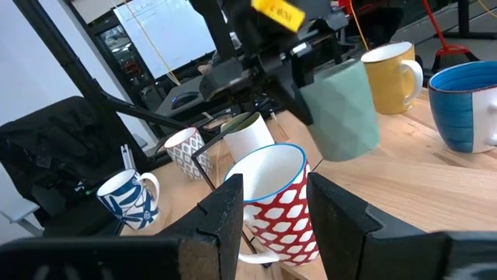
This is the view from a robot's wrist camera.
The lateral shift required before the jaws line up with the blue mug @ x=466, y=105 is 9.8 in to the right.
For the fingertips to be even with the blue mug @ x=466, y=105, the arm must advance 8.0 in.
